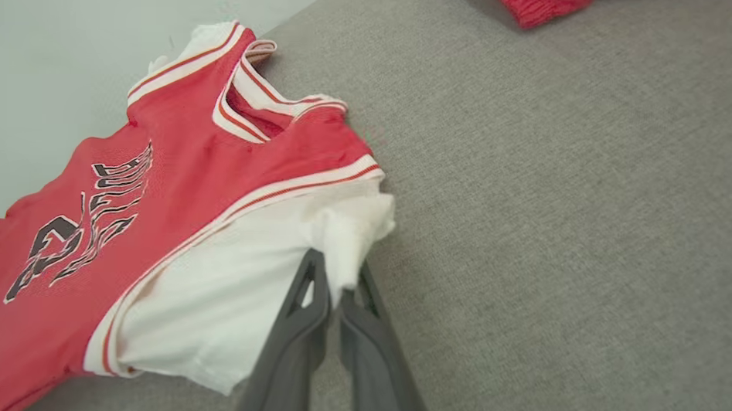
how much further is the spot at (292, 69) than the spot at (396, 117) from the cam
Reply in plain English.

The spot at (292, 69) is 3.1 inches farther back.

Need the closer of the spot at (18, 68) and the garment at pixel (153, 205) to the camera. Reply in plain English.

Looks like the garment at pixel (153, 205).

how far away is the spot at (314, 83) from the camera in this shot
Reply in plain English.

11.1 inches, roughly.

